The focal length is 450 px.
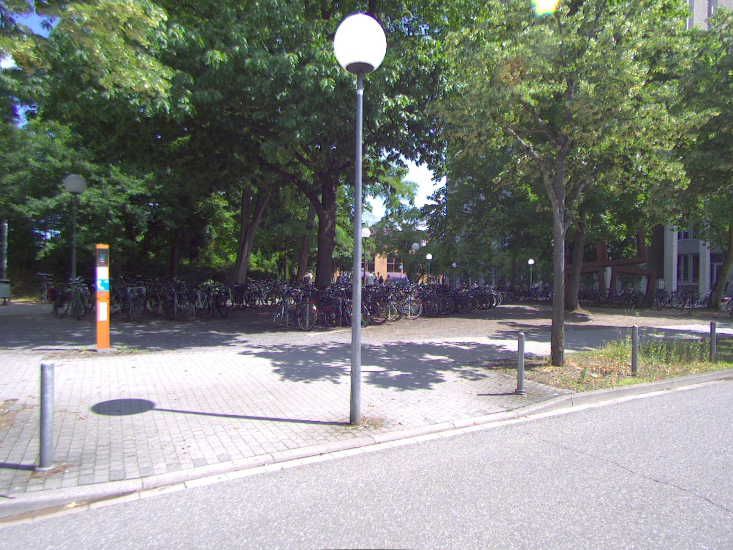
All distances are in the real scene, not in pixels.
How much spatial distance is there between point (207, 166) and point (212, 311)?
4881mm

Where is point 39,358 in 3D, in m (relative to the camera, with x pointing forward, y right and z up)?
(6.76, -4.88, -1.20)

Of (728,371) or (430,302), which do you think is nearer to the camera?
(728,371)

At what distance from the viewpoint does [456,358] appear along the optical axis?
7.75 meters

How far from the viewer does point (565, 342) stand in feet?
33.4

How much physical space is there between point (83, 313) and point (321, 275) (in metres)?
7.50

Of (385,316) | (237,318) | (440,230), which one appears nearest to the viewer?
(237,318)

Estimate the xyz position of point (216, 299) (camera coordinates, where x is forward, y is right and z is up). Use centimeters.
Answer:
(1661, -549, -87)

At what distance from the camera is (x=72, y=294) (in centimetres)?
1238

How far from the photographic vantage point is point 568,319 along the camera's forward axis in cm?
1542

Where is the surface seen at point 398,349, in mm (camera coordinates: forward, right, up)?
(8363, 604, -1338)

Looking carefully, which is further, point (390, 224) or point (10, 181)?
point (390, 224)

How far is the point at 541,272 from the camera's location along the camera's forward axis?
5057cm

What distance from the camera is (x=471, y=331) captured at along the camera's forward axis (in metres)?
11.3

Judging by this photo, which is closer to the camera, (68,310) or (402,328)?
(402,328)

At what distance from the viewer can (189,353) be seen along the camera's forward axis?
290 inches

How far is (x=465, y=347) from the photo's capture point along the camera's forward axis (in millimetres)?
8864

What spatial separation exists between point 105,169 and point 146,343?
17.2m

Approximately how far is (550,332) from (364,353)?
3191 mm

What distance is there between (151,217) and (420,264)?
51661mm

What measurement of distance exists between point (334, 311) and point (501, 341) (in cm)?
528

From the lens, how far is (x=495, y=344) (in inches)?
368

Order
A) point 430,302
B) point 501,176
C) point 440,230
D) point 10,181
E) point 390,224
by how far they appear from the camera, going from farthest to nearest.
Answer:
point 390,224 → point 440,230 → point 10,181 → point 430,302 → point 501,176
